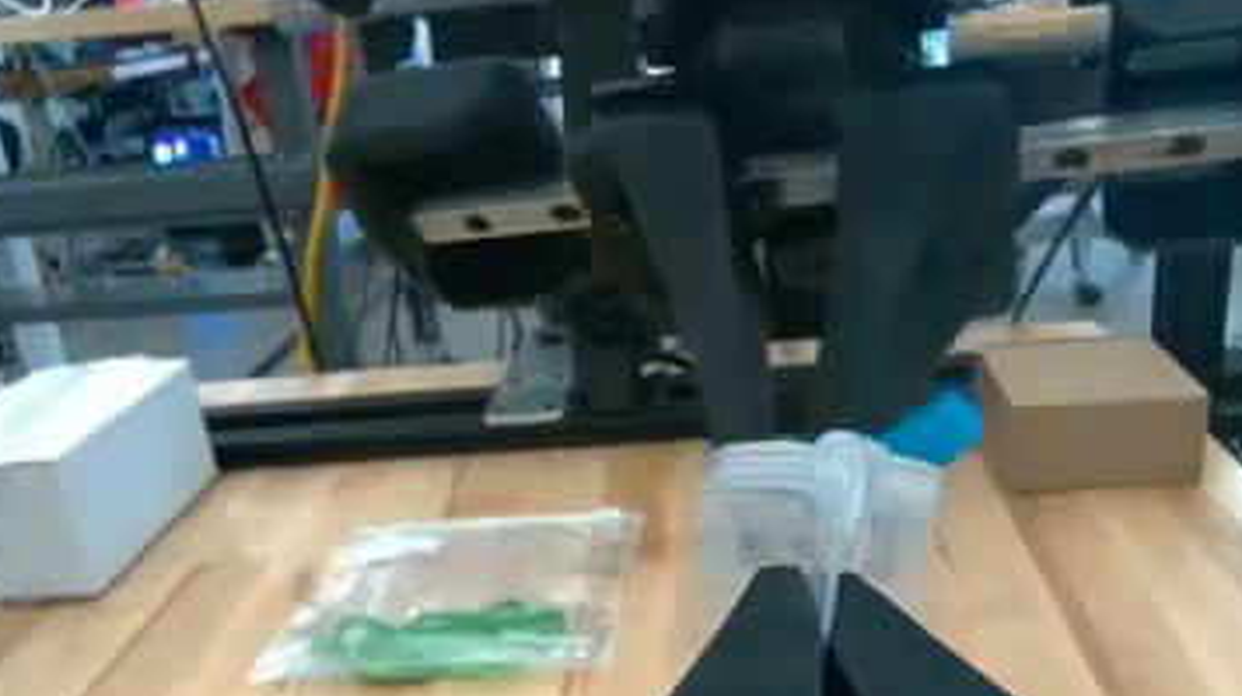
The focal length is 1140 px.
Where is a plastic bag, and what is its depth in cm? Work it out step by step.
Location: (481, 596)
Endpoints: (302, 607), (620, 589)
Size in the image = √((620 − 302)² + (607 − 589)²) = 319 px
True size ≈ 16.0 cm
Depth = focal length × true size / size in the image = 1140 × 16.0 / 319 = 57.2 cm
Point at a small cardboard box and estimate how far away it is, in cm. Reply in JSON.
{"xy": [1096, 407], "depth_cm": 60.8}
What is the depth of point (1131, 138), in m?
0.212
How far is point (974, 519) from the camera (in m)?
0.603
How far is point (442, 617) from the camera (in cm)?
54.3
